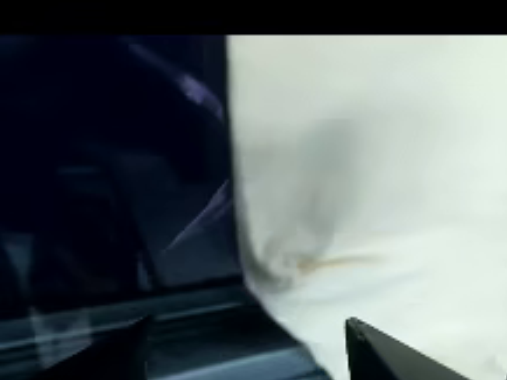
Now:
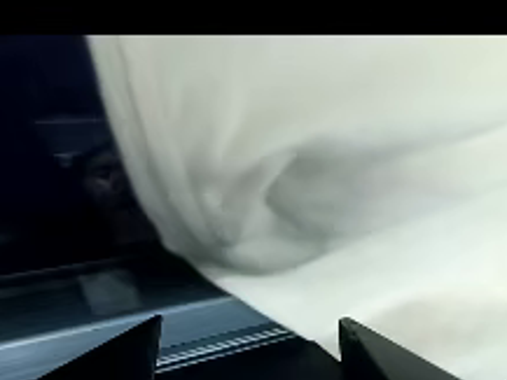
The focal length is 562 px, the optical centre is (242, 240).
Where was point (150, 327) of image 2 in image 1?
on the gripper
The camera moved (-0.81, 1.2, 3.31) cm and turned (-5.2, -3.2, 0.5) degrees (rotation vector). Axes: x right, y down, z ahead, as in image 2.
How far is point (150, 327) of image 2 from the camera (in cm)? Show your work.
In image 1: it moves with the camera, so can't triangulate
Depth by eye ≈ 14.5 cm
